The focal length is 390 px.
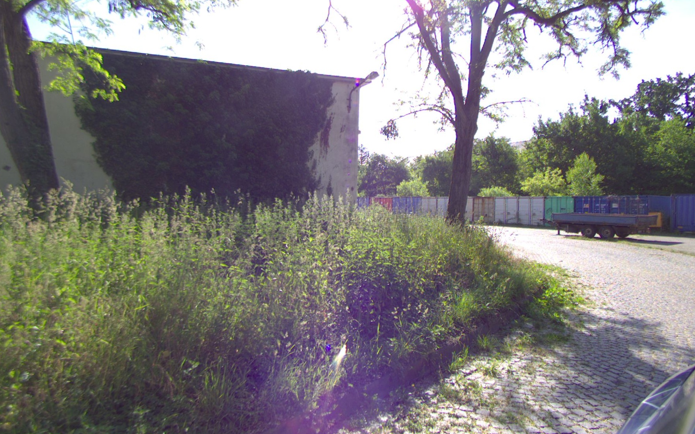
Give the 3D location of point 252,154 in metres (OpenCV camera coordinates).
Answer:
(-2.81, -1.77, 11.39)

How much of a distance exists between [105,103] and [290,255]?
320 inches

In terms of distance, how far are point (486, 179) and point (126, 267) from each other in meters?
58.3

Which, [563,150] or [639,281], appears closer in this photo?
[639,281]

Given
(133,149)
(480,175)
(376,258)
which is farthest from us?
(480,175)

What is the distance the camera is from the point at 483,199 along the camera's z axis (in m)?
38.3

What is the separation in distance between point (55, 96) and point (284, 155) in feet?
19.4

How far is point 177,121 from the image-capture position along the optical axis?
10.5 metres

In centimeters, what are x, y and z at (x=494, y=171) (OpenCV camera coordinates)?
(2153, -644, 5723)

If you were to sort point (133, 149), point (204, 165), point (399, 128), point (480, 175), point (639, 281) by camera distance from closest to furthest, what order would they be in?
point (639, 281)
point (133, 149)
point (204, 165)
point (399, 128)
point (480, 175)

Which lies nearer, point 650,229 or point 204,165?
point 204,165

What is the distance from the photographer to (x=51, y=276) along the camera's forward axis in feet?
11.0

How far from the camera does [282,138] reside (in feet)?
39.9

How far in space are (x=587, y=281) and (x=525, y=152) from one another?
164ft

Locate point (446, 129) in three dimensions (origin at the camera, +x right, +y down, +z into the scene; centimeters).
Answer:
(299, -254, 1177)

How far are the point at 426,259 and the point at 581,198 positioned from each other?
30.8 m

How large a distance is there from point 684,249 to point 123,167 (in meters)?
20.1

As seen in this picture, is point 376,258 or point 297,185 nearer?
point 376,258

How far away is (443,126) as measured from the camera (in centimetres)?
1181

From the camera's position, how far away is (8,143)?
21.3 ft

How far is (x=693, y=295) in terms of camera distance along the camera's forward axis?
710 cm

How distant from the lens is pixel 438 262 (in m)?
5.94

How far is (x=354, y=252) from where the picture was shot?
4.82m
